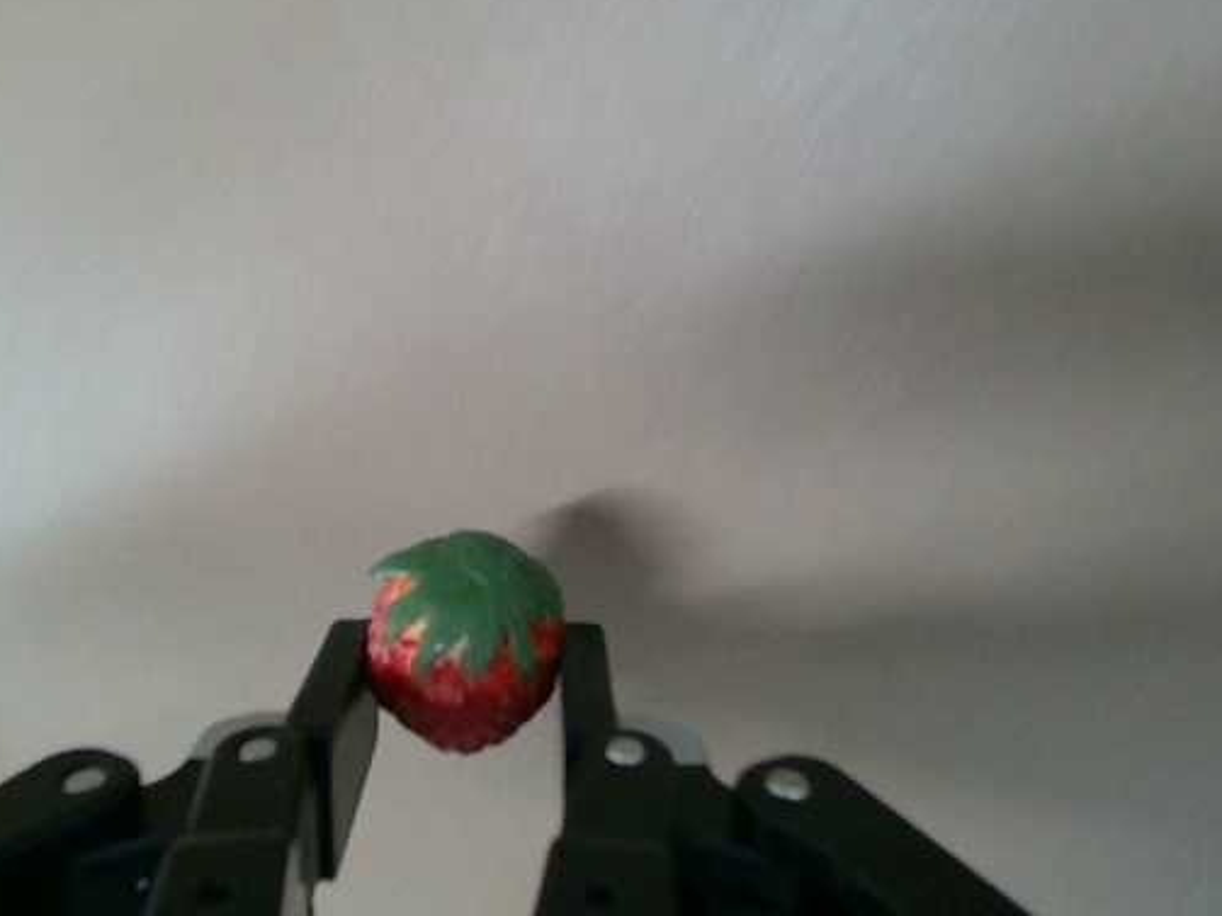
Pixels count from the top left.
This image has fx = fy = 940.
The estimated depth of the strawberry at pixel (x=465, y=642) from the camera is 13.6 centimeters.
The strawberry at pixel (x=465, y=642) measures 3.0 centimeters across.
